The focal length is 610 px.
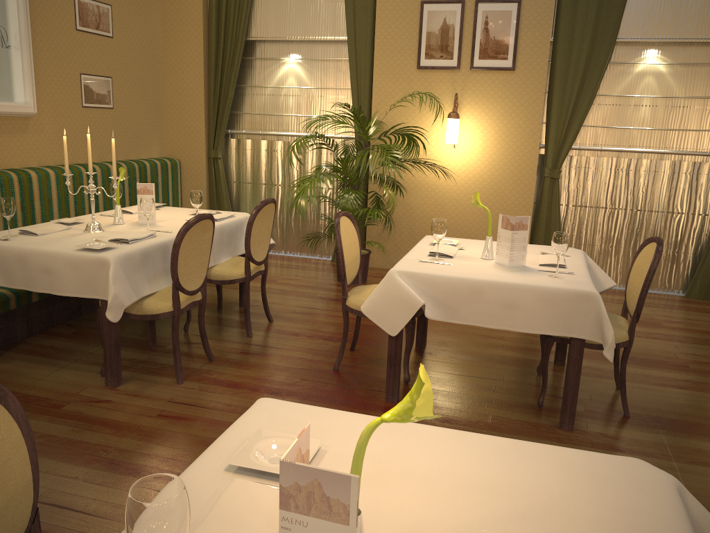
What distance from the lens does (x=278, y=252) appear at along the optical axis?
6.97m

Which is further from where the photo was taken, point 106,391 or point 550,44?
point 550,44

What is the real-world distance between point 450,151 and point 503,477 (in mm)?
5019

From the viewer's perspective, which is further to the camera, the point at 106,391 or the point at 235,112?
the point at 235,112

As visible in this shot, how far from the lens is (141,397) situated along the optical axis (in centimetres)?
331

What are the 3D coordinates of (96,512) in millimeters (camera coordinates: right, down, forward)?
(-985, 938, 2345)

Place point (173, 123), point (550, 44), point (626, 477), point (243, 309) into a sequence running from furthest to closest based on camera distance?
point (173, 123), point (550, 44), point (243, 309), point (626, 477)

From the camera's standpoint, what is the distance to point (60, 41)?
5.21 m

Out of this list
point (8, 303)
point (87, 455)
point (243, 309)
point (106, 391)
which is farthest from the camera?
point (243, 309)

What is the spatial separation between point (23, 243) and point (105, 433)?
123 centimetres

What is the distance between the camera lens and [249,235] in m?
4.10

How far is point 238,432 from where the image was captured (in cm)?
146

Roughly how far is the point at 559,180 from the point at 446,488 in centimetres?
522

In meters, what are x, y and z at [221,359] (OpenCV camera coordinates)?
(-0.84, 0.58, 3.88)

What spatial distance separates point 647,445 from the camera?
9.90 feet

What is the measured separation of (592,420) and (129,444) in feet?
7.65

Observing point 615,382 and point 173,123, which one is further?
point 173,123

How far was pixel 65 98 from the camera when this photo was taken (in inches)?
210

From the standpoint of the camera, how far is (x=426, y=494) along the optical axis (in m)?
1.25

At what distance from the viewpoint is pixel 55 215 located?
16.7ft

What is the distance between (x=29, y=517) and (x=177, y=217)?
10.8 ft

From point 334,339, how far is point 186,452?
1681 millimetres

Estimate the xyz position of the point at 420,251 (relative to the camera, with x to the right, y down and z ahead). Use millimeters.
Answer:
(388, -88, 3640)
